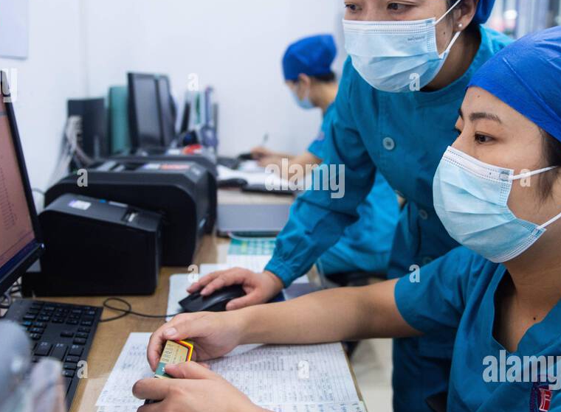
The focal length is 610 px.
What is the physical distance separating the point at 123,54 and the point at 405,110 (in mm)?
2191

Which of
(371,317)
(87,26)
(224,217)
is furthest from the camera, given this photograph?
(87,26)

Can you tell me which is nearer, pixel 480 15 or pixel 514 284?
pixel 514 284

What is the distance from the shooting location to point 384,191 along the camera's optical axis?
2356mm

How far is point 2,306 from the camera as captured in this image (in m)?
1.20

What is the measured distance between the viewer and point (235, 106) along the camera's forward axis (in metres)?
3.56

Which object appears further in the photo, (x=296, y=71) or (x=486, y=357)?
(x=296, y=71)

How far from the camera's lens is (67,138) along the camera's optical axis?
2181 mm

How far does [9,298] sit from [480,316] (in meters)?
0.93

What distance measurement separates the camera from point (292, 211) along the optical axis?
1.45 m

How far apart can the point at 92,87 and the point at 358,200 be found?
162 centimetres

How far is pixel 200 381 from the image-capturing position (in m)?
0.78

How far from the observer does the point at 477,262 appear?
3.55ft

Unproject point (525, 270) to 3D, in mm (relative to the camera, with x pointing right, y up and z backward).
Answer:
(371, -99, -915)

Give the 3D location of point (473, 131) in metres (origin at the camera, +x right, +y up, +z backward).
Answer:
(0.28, 0.11, -0.88)

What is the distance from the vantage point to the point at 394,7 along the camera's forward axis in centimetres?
118

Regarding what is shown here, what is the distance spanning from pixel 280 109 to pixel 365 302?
255cm

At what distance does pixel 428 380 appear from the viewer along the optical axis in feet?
4.71

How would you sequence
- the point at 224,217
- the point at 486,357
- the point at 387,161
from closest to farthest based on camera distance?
1. the point at 486,357
2. the point at 387,161
3. the point at 224,217

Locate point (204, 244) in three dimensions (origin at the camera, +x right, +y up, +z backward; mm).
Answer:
(-220, -112, -1795)

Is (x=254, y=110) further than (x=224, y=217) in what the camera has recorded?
Yes

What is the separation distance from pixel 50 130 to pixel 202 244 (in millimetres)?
663

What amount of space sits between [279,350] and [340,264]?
109 centimetres
